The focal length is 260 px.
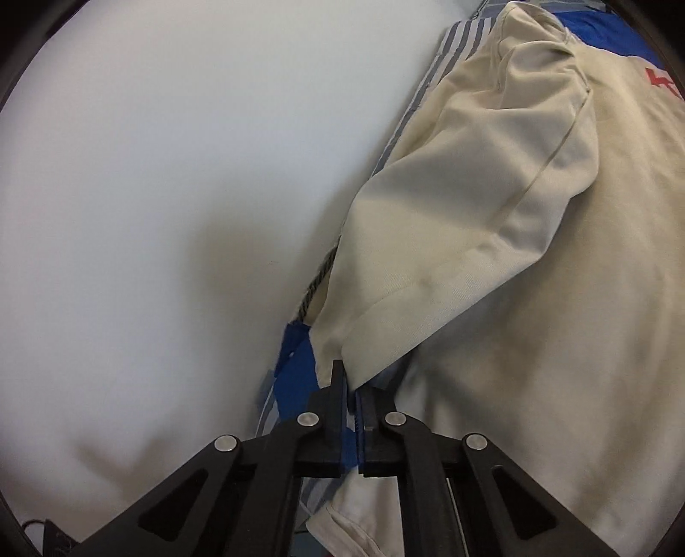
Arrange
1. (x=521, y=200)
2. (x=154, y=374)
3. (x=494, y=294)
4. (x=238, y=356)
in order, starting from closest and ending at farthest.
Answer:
(x=521, y=200), (x=494, y=294), (x=154, y=374), (x=238, y=356)

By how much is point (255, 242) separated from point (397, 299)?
21.1 centimetres

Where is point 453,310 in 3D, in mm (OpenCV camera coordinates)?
(51, 6, 110)

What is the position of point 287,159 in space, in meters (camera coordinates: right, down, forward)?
(-0.057, -0.155, 0.270)

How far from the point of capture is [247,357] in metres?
0.325

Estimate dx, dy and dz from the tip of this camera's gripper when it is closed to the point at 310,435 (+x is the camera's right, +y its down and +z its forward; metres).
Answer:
(-0.010, 0.006, -0.056)

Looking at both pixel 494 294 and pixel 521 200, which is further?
pixel 494 294

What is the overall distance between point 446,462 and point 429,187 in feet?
0.450

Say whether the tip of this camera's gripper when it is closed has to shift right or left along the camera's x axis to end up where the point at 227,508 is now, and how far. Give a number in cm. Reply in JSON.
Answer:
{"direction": "left", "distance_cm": 2.9}

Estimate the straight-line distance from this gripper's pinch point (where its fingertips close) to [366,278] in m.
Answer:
0.049

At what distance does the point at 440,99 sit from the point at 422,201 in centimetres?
12.6

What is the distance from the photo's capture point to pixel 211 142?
0.214 metres

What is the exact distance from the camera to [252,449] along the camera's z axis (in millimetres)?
67

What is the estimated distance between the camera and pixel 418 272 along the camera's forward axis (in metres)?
0.128

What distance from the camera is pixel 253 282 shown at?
0.982 feet

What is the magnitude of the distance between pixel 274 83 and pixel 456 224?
10.16 inches

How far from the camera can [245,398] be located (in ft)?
1.126

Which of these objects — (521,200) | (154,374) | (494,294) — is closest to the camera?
(521,200)

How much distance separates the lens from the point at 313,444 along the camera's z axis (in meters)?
0.071

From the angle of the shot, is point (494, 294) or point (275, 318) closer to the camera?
point (494, 294)

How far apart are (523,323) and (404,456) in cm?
10.7

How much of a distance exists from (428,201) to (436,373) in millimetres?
102

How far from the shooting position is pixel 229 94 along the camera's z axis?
0.661 ft

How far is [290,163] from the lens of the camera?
0.273 m

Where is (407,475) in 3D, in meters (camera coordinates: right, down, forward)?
(0.018, 0.046, 0.055)

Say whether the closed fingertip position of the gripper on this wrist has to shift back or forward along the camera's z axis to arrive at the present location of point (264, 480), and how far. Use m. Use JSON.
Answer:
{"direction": "back", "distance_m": 0.077}
